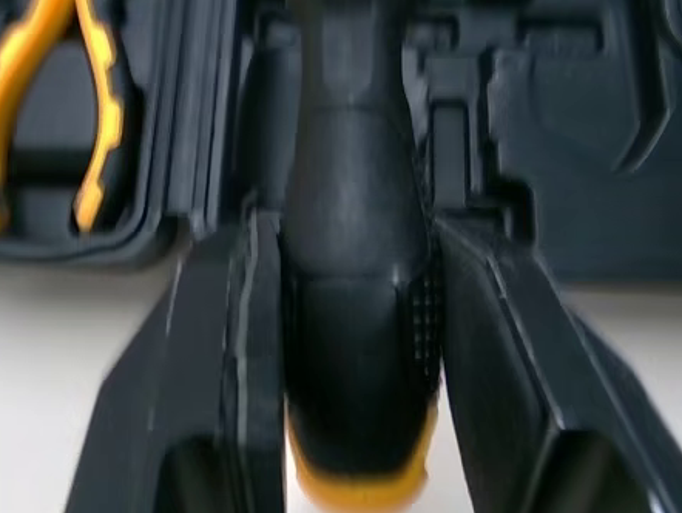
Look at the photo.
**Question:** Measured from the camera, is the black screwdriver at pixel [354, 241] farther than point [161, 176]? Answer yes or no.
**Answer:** no

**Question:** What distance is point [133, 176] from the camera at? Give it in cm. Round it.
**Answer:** 19 cm

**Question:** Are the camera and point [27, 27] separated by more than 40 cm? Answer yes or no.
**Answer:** no

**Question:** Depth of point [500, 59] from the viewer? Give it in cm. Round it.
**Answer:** 20 cm

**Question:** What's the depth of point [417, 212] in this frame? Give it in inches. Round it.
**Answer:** 3 in

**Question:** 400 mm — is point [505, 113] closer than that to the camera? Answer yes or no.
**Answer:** yes

